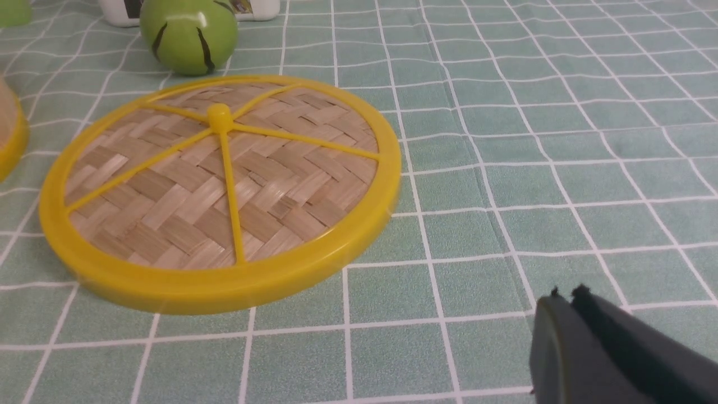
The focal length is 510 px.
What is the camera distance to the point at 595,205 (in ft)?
1.07

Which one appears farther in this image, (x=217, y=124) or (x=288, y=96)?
(x=288, y=96)

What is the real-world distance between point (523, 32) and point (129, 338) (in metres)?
0.44

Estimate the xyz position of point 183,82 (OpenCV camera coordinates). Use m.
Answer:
(-0.159, -0.111, 0.438)

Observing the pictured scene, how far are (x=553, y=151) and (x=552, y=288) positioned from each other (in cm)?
12.7

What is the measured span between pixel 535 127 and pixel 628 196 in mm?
89

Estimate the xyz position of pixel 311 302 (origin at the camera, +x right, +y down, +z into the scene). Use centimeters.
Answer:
(-3.1, 4.9, 27.4)

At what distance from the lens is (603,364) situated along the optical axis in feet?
0.28

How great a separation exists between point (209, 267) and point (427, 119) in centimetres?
21.4

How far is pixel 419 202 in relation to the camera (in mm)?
332

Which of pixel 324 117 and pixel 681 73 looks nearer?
pixel 324 117

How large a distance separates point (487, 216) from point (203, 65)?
0.27 metres

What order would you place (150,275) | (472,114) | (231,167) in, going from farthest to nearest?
(472,114) > (231,167) > (150,275)

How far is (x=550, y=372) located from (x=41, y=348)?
0.855 ft

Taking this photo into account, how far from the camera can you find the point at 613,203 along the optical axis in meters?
0.33

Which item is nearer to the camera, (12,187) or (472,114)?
(12,187)

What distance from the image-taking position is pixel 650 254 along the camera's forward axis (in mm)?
296

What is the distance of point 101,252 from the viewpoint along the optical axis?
0.888 feet

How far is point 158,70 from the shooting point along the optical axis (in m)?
0.46

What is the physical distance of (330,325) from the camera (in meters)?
0.26

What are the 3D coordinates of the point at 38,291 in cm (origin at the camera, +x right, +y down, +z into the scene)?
(-18.1, 4.4, 28.0)

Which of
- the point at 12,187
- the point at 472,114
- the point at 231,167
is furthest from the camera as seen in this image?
the point at 472,114

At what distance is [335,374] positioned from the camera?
9.62 inches
